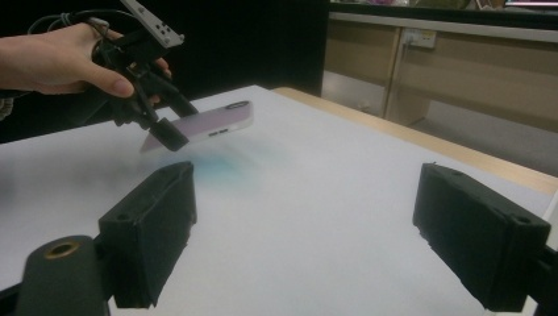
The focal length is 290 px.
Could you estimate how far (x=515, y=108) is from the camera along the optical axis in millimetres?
1319

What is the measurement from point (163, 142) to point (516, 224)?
12.49 inches

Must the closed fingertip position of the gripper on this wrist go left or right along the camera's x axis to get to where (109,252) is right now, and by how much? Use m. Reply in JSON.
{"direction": "left", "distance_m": 0.047}

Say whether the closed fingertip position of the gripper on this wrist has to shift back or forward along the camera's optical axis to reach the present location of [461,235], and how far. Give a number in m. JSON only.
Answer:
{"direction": "back", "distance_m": 0.033}

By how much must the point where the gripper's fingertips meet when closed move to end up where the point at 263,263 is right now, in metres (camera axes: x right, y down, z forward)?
(-0.022, 0.086, 0.138)

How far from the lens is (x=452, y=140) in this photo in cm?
186.4

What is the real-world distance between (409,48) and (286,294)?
1673 millimetres

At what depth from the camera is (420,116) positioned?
210.6 centimetres

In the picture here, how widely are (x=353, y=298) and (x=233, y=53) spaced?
139.3cm

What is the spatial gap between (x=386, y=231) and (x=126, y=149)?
0.375 m

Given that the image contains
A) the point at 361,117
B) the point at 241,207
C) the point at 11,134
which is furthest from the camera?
the point at 11,134

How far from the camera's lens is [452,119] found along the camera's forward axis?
7.041 ft

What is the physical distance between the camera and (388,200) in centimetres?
32.5

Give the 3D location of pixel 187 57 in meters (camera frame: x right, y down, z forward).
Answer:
(-0.402, -0.443, 1.253)

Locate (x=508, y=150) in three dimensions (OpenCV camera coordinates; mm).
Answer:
(1423, -46, 1758)

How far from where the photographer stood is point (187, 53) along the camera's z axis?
124.6 cm

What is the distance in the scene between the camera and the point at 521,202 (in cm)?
32.0

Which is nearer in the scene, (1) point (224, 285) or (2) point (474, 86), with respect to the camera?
(1) point (224, 285)

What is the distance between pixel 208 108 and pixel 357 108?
75.63 inches

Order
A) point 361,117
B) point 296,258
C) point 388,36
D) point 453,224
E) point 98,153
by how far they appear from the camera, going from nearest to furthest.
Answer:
point 453,224 < point 296,258 < point 98,153 < point 361,117 < point 388,36

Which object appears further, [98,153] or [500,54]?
[500,54]

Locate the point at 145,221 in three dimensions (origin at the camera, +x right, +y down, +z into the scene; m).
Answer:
(-0.030, 0.015, 0.065)

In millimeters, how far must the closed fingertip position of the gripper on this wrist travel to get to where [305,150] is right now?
317

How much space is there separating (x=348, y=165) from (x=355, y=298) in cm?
20.0

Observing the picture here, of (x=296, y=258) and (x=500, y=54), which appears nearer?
(x=296, y=258)

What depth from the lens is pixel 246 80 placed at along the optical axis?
1553 millimetres

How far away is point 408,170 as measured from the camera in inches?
14.95
